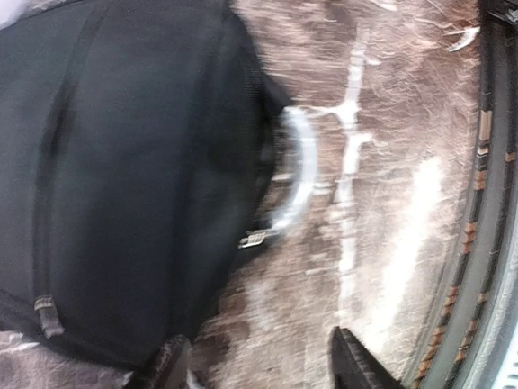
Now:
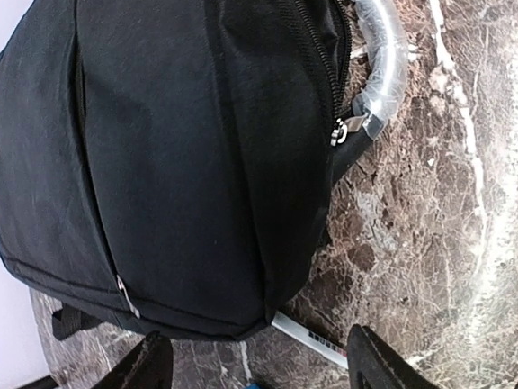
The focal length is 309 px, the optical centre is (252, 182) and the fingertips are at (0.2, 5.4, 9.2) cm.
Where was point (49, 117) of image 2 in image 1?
[26, 140]
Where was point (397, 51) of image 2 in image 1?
[307, 187]
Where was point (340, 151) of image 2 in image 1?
[242, 252]
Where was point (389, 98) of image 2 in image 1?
[289, 219]
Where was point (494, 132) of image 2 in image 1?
[362, 261]
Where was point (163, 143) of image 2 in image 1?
[123, 207]
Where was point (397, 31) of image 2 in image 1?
[313, 171]
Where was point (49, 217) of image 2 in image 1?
out of view
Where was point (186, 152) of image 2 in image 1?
[140, 221]
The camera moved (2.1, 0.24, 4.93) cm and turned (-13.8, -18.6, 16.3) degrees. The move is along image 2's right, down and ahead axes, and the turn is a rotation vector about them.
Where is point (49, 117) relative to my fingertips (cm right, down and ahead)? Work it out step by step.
Same point in image 1: (26, 140)
Lens distortion: too large to triangulate
Estimated depth ≈ 17.1 cm
Right of the camera ≈ -13.5 cm
Down from the camera ≈ -4.3 cm
From the fingertips = (right, down, depth) - fingertips = (-13.5, -4.3, 17.1) - (0.2, 5.4, 9.2) = (-13.7, -9.7, 7.9) cm
If I closed now, would that point be between the fingertips? no
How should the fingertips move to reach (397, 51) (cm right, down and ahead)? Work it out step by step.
Same point in image 1: (307, 187)
Lens distortion: too large to triangulate
Estimated depth ≈ 14.3 cm
Right of the camera ≈ 7.7 cm
Down from the camera ≈ -7.0 cm
From the fingertips = (right, down, depth) - fingertips = (7.7, -7.0, 14.3) - (0.2, 5.4, 9.2) = (7.5, -12.4, 5.1) cm
If I closed now, would that point be between the fingertips? no
